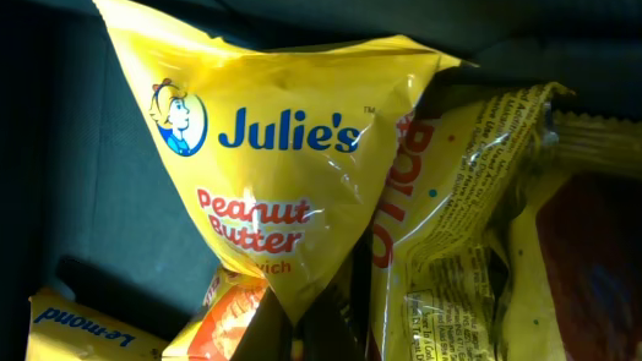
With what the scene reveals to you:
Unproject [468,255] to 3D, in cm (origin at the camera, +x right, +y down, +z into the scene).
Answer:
(3.6, 1.8, 10.1)

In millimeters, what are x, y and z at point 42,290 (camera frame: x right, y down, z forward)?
(-102, 41, 139)

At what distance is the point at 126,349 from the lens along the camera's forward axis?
129 millimetres

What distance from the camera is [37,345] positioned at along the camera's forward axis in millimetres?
127

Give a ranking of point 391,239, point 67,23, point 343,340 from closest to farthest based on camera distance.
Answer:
point 343,340 < point 391,239 < point 67,23

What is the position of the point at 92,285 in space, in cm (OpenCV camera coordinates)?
(-8.2, 3.8, 13.8)

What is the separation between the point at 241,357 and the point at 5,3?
110 millimetres

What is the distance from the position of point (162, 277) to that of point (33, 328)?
0.047 meters

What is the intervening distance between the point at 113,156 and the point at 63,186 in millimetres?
22

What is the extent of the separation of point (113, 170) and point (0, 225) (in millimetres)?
37

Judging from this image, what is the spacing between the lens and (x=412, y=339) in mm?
98

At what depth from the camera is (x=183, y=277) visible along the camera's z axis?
0.134 metres

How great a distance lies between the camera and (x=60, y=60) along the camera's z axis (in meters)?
0.122

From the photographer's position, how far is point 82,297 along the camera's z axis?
0.457ft

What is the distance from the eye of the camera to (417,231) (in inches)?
3.73

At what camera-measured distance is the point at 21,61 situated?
4.33 inches

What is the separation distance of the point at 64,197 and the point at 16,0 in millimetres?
65

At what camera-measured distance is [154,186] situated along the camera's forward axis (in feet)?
0.423

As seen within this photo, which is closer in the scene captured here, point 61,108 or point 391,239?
point 391,239

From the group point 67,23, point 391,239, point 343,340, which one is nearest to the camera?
point 343,340

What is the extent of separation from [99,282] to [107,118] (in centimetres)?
5.9

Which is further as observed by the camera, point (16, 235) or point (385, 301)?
point (16, 235)
